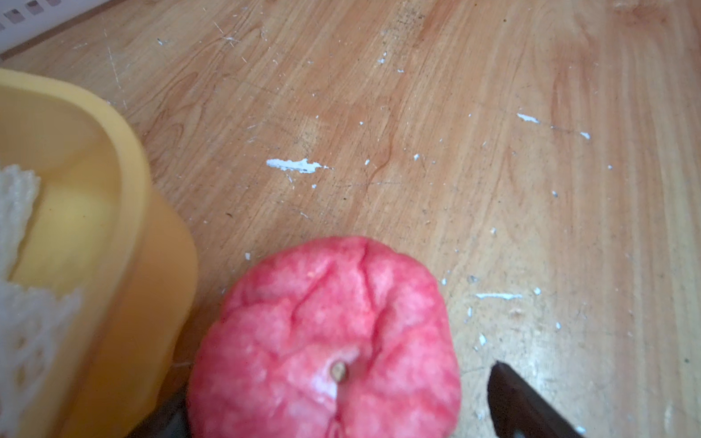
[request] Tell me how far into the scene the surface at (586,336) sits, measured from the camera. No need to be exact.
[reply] about 13cm
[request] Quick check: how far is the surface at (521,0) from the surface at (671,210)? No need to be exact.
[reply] about 17cm
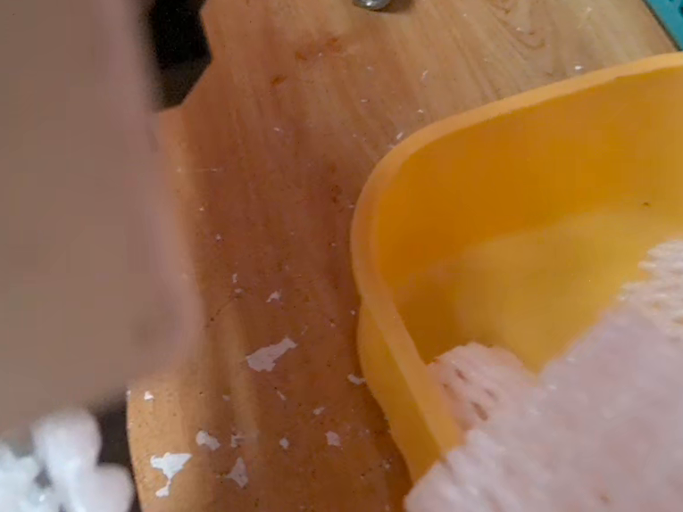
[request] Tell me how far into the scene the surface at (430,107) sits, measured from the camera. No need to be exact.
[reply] about 31cm
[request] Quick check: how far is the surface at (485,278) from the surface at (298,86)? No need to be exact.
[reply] about 13cm
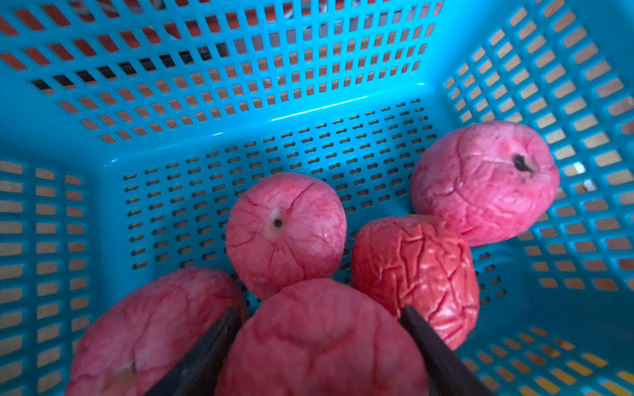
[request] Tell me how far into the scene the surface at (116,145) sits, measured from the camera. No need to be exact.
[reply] about 16cm
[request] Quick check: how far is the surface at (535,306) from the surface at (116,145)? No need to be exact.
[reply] about 32cm
